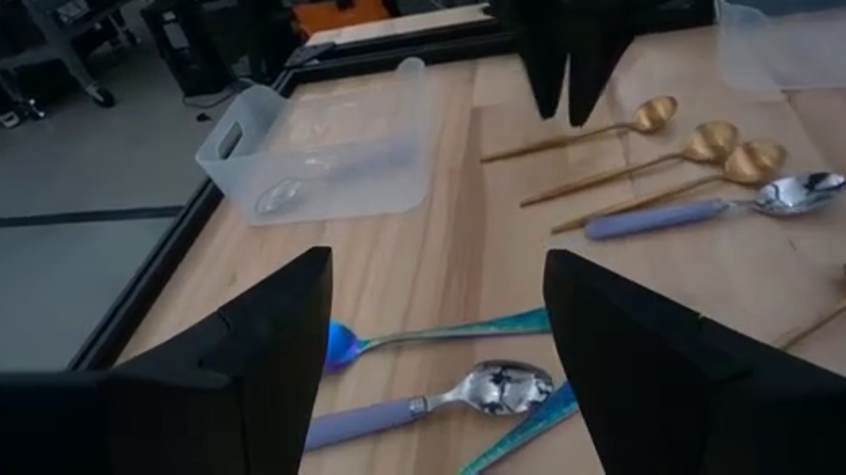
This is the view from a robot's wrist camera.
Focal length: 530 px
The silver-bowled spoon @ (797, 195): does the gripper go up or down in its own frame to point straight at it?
Go down.
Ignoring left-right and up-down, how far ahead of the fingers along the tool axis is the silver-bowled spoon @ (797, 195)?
9.1 in in the pointing direction.
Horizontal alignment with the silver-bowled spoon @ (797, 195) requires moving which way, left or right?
Confirmed: right.
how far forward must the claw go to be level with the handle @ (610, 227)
9.9 in forward.
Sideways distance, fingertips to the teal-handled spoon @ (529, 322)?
It comes to 2.8 in right.
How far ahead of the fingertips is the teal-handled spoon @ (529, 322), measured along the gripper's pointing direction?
About 7.5 in along the axis.
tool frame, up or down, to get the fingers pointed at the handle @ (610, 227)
You'd move down.
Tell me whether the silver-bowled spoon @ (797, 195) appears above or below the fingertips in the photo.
In the photo, the silver-bowled spoon @ (797, 195) is above the fingertips.
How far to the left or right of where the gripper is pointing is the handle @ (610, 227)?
Just about 5.5 in right.
